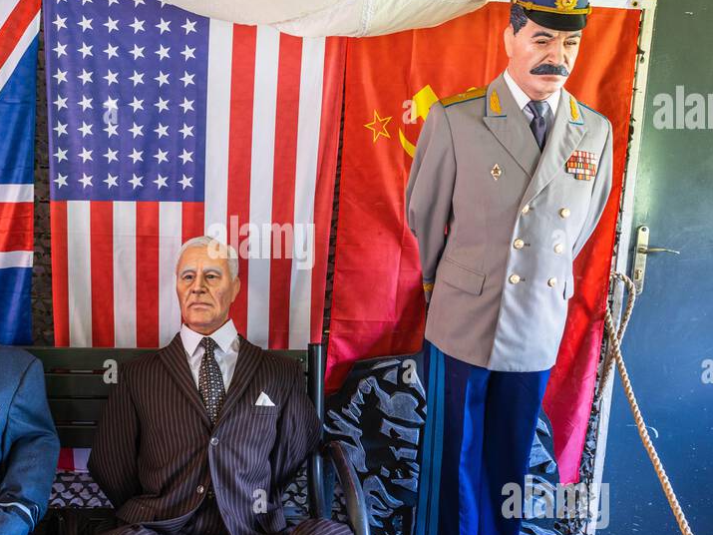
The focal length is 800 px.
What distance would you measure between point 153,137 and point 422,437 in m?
1.69

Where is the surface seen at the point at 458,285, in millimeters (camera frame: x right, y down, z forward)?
(380, 72, 3116)

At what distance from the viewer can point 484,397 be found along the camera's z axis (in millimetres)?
3190

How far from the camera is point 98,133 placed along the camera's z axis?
3.31 metres

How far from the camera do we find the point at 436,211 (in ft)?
10.4

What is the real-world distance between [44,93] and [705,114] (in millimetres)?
3032

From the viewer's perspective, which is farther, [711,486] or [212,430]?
[711,486]

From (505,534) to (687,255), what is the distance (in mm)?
1705

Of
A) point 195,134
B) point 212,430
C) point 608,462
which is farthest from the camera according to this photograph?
point 608,462

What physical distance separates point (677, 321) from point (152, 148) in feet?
8.77

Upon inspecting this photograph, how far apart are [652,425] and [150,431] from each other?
2586 millimetres

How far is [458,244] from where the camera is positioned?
10.4ft

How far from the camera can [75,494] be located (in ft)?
11.4

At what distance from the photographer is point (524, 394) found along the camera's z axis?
315cm

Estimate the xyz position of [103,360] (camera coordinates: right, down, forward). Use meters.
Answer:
(-1.05, 0.39, 3.20)

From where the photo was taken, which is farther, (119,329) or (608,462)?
(608,462)

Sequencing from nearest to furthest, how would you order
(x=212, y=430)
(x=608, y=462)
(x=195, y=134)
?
(x=212, y=430), (x=195, y=134), (x=608, y=462)

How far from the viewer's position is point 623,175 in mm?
3926

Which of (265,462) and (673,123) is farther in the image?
(673,123)

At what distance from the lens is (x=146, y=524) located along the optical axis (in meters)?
2.75

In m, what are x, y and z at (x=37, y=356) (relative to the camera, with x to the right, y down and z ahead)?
(-1.29, 0.36, 3.09)

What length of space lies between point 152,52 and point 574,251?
1917mm

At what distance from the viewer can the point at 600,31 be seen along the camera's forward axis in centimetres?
375
